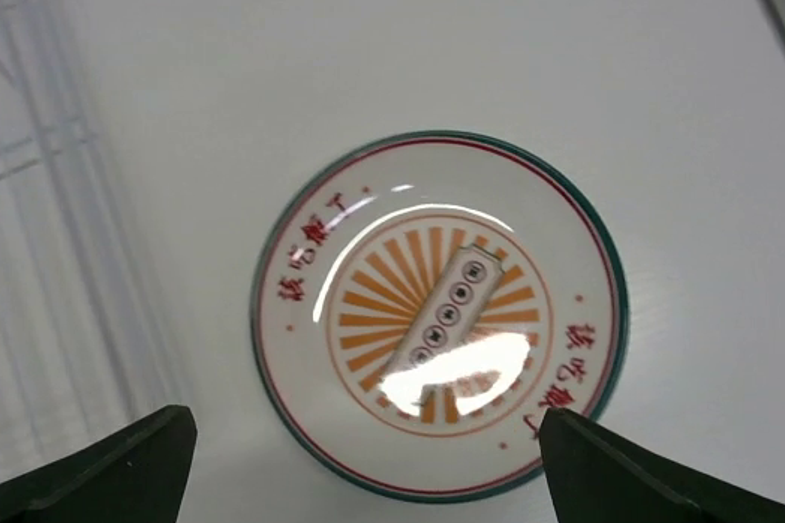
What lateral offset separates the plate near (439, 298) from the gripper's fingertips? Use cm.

4.2 centimeters right

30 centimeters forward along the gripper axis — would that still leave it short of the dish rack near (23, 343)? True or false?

false

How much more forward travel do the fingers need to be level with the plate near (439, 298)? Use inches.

6.0 inches

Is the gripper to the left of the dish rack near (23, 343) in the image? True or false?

false

